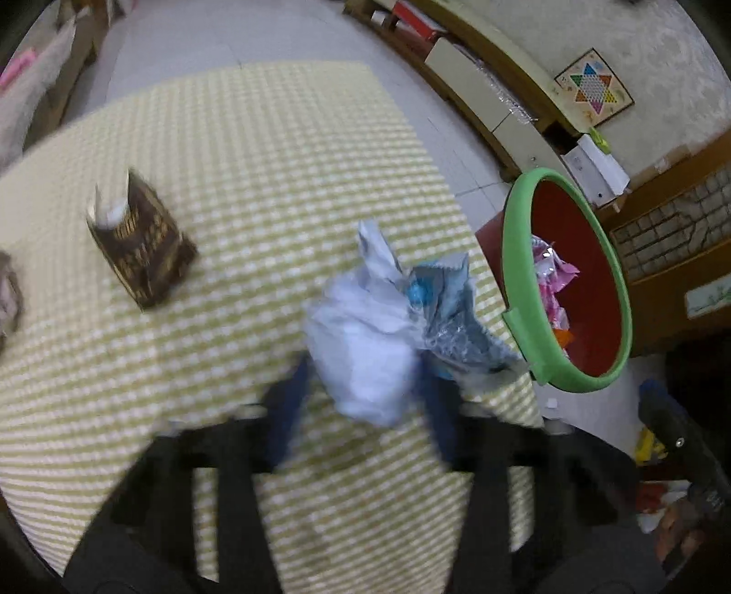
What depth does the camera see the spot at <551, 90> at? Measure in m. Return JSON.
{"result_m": 0.691}

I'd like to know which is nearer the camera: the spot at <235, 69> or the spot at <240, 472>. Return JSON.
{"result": "spot at <240, 472>"}

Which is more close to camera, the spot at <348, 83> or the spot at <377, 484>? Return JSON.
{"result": "spot at <377, 484>"}

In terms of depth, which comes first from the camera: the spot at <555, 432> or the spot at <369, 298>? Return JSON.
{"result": "spot at <555, 432>"}

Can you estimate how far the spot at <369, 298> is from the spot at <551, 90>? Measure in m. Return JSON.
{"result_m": 1.186}

